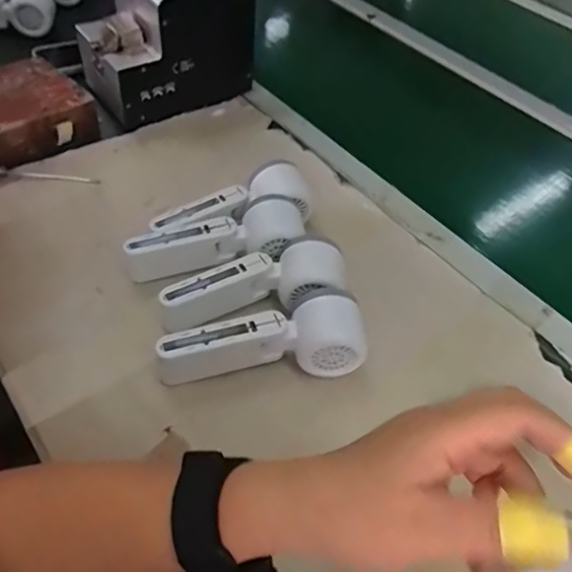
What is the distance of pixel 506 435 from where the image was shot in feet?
0.789

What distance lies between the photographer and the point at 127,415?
0.425 metres

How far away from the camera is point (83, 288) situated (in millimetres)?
493

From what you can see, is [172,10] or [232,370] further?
[172,10]

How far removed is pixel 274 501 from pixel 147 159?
45.7 cm

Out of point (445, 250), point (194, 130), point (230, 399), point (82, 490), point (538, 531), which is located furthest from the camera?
point (194, 130)

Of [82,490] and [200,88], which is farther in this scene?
[200,88]

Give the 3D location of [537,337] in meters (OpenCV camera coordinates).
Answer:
(0.228, 0.047, 0.502)

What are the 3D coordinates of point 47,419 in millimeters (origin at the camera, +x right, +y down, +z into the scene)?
(-176, 99, 406)

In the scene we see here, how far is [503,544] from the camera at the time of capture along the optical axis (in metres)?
0.210

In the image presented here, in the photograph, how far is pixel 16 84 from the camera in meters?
0.599

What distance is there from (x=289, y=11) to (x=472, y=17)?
0.571 m

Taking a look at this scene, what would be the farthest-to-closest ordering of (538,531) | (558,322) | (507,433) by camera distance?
(558,322) → (507,433) → (538,531)

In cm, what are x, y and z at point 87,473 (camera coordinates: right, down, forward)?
(-10.6, 10.0, 29.3)

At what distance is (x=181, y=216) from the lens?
51.2 cm

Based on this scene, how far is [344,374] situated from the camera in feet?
1.505

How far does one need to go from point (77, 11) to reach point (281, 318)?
65.2 cm

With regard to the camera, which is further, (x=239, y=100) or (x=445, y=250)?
(x=239, y=100)

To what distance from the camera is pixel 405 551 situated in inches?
8.94

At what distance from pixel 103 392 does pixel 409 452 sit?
10.52 inches

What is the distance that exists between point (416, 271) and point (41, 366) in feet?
1.176

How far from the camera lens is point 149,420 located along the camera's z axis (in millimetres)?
429

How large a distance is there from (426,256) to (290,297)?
0.569ft
